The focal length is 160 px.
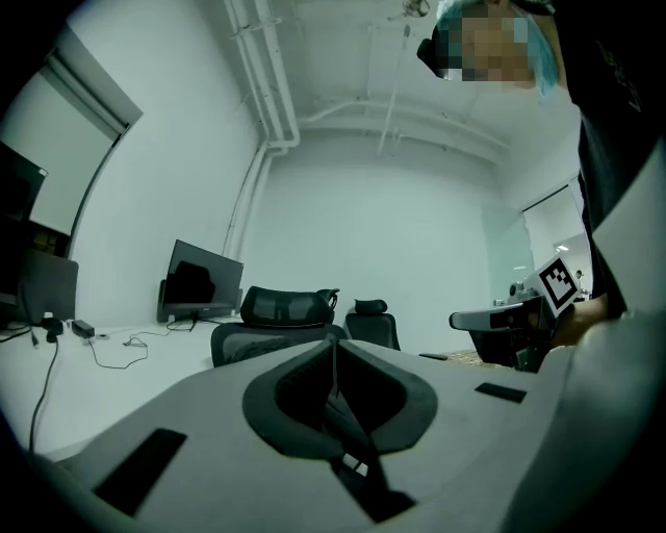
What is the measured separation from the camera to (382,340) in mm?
1399

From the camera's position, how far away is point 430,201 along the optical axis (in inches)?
73.94

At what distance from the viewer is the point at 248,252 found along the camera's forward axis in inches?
63.73

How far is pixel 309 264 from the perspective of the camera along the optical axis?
5.592 feet

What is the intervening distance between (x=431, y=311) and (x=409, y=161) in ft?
7.156

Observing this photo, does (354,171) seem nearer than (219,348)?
No

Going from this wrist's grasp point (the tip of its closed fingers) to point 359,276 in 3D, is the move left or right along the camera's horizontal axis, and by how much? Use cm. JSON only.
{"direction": "right", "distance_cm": 28.2}

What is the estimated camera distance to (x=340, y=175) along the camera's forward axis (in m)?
1.967

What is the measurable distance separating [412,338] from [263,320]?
166.5 centimetres

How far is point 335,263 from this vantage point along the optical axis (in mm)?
1718

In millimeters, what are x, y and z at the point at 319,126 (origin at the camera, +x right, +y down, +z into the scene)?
(-194, -2088, 1916)

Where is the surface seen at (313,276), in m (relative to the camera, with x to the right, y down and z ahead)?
(-0.207, 0.124, 1.683)

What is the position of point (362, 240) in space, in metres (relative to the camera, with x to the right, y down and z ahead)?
(0.341, -0.275, 1.774)

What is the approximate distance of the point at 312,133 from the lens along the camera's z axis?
7.136 ft

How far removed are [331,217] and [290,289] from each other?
0.963m

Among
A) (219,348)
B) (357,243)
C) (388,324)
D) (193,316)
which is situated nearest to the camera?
(219,348)

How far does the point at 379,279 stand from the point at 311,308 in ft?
3.884

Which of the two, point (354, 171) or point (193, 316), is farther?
point (354, 171)

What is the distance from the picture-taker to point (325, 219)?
1819 mm

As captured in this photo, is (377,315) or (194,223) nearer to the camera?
(194,223)

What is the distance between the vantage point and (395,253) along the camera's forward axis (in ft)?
5.711

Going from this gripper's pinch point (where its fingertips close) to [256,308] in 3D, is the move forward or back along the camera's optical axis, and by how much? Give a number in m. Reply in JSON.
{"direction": "forward", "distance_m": 0.419}

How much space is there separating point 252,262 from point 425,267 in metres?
1.988

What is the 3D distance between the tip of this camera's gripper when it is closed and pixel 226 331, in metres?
0.524

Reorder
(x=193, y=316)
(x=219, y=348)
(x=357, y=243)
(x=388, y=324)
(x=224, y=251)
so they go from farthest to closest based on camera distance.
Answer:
(x=357, y=243) → (x=388, y=324) → (x=224, y=251) → (x=193, y=316) → (x=219, y=348)

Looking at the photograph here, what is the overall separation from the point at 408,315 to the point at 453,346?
0.743 m

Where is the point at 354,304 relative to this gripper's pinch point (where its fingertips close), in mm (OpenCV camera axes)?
(220, 369, 1528)
